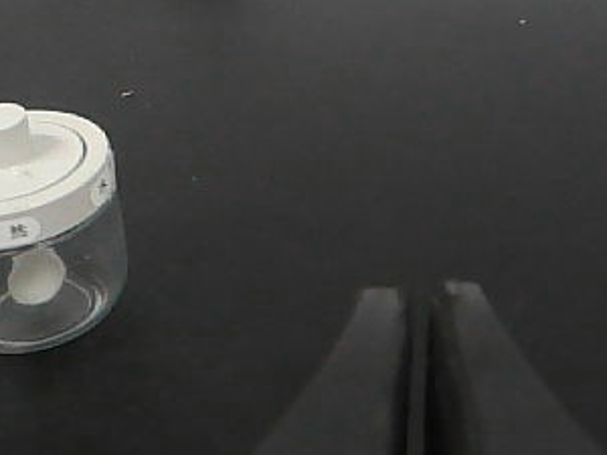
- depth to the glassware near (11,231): 40 cm
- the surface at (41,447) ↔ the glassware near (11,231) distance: 8 cm
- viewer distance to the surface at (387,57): 67 cm
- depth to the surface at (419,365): 12 cm
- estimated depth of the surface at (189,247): 51 cm
